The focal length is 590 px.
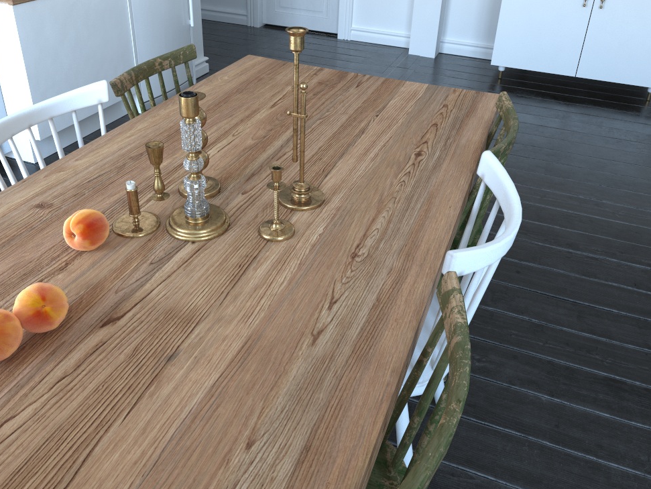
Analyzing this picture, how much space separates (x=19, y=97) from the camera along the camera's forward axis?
9.20 feet

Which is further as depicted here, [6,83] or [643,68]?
[643,68]

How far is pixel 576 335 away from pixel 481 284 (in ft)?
3.53

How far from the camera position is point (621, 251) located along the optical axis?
2547 mm

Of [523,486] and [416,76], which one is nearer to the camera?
[523,486]

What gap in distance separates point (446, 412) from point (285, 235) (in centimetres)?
58

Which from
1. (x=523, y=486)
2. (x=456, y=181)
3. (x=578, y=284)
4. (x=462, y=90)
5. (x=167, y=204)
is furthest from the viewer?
(x=578, y=284)

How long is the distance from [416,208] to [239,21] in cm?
466

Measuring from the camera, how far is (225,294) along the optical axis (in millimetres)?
1124

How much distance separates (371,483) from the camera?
113 centimetres

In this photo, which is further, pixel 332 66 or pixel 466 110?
pixel 332 66

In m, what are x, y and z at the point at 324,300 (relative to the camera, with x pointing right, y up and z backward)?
(0.00, -0.10, -1.12)

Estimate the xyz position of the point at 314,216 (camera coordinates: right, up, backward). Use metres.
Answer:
(-0.03, 0.07, -1.36)

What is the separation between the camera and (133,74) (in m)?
1.85

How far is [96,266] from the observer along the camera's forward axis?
1176 mm

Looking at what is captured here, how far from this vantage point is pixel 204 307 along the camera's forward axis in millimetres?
1091

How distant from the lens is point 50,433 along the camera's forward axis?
865mm

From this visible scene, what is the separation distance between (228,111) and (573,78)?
3.58 meters

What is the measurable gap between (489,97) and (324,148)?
0.73 m

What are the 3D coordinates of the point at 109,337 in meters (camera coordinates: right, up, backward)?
(-0.37, -0.15, -1.02)

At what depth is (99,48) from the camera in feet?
10.2

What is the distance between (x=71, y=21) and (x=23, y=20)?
0.98 ft

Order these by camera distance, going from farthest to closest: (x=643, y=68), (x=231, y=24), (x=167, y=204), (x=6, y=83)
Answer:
1. (x=231, y=24)
2. (x=643, y=68)
3. (x=6, y=83)
4. (x=167, y=204)
